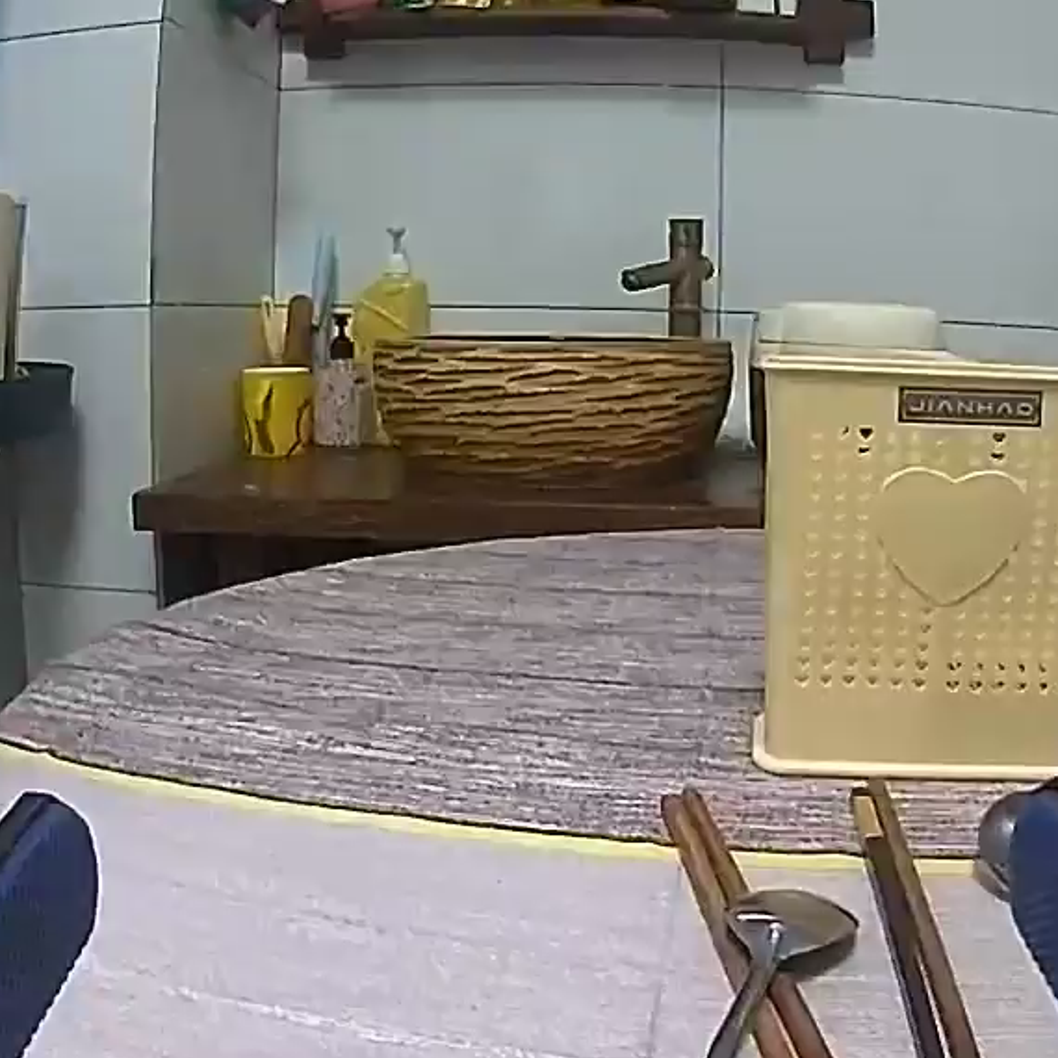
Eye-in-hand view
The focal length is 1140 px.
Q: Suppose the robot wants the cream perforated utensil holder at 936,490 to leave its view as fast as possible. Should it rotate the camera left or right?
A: left
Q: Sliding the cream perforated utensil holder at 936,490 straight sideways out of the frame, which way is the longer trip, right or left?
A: left
